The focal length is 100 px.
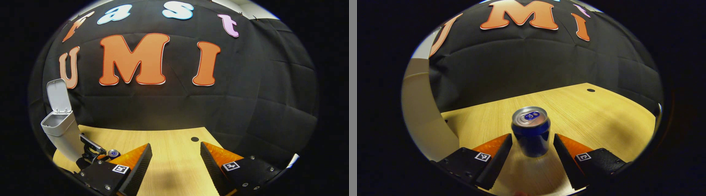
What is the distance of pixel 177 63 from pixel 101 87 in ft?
1.691

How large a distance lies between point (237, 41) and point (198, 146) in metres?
1.046

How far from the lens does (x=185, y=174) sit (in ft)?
1.243

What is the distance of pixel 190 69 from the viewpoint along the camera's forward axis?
0.608 m

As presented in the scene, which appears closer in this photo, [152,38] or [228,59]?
[152,38]

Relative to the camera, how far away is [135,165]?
0.256 feet

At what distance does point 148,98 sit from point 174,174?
1.799ft

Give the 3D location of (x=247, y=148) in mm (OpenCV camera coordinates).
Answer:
(837, 632, 745)

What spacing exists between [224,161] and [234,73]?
835mm

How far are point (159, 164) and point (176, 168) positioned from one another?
0.104 meters

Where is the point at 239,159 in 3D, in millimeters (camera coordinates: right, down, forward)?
(68, 70, 64)

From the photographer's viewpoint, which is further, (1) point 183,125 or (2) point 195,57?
(1) point 183,125

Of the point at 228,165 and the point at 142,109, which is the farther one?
the point at 142,109

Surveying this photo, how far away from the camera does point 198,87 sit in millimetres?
672

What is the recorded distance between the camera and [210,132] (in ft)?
2.943

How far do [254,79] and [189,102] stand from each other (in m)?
0.758

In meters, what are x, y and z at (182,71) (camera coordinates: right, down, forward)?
(0.053, -0.192, 0.600)

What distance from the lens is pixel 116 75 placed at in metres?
0.508

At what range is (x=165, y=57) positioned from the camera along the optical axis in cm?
54.1

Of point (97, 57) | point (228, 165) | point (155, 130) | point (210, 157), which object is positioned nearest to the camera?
point (228, 165)

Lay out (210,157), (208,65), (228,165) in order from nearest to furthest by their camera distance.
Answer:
(228,165), (210,157), (208,65)

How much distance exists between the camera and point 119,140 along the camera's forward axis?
0.613m

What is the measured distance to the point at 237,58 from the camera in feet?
2.151
